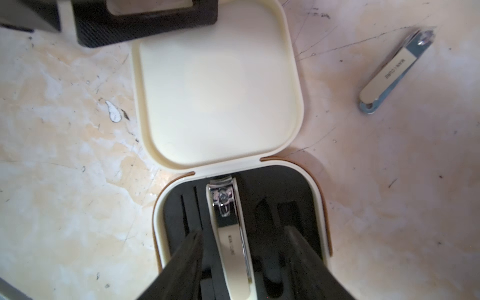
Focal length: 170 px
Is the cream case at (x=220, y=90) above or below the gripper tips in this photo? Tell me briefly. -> In the photo, the cream case at (x=220, y=90) is above the gripper tips.
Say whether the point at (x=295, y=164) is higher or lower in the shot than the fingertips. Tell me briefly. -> In the shot, the point at (x=295, y=164) appears higher than the fingertips.
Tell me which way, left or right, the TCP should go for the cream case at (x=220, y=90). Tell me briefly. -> Aligning the TCP with the cream case at (x=220, y=90) requires a shift to the left.
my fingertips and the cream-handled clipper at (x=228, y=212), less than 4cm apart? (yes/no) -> Yes.
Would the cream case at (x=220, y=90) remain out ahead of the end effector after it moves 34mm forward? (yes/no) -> Yes.
